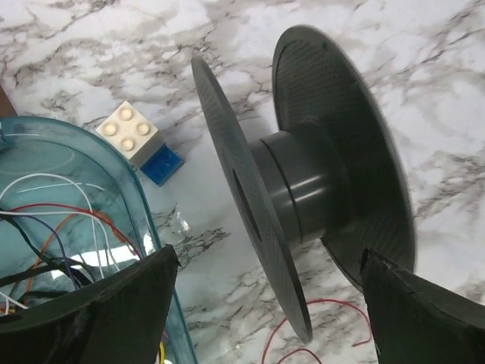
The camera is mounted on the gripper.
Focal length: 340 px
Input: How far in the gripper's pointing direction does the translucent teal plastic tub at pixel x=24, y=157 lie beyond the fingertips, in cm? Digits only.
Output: 15.1
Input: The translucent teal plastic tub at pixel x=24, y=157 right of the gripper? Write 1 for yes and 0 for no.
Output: 0
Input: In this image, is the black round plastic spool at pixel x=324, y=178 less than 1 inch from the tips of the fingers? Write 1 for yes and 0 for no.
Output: 0
